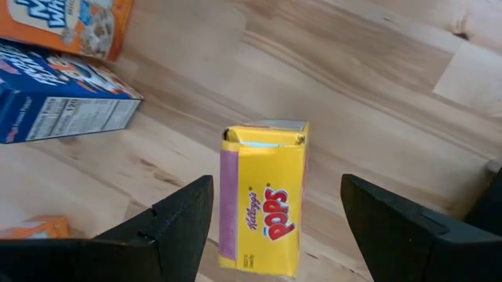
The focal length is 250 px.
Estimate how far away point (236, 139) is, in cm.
11.9
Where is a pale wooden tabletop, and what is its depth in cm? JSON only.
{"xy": [354, 70], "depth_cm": 22.0}
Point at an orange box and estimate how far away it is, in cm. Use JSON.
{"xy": [78, 23], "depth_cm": 20.5}
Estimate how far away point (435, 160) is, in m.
0.219
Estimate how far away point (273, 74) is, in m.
0.233
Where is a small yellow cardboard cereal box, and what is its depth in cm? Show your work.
Position in the image: (263, 199)
Opposite edges: (220, 193), (301, 199)
Size in the image = sqrt((301 - 220)**2 + (199 - 193)**2) = 81 px
Actual size ~ 3.9 cm
Depth = focal length * actual size / size in the image = 250 * 3.9 / 81 = 12.0 cm
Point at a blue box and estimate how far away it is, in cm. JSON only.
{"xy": [58, 99], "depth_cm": 16.9}
